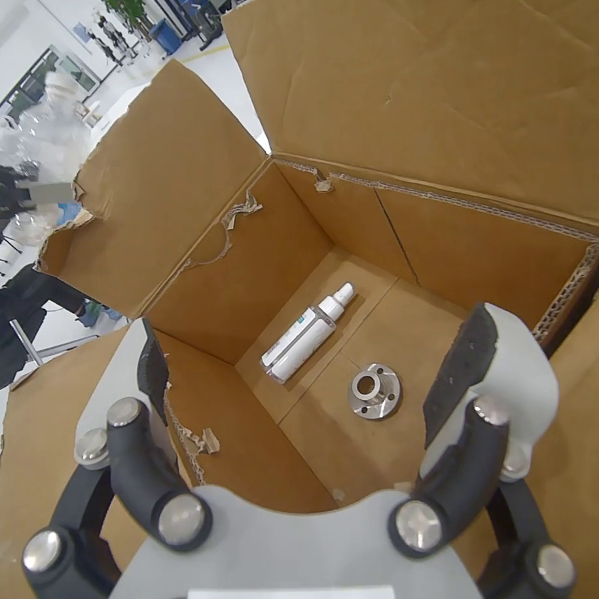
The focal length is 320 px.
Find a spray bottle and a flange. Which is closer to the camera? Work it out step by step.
Spray bottle: at (306, 334), depth: about 34.6 cm
Flange: at (374, 391), depth: about 29.1 cm
Depths: 29.1 < 34.6
Closer: flange
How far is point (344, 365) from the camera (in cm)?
34.7
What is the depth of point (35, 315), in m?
1.52
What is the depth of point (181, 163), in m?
0.30
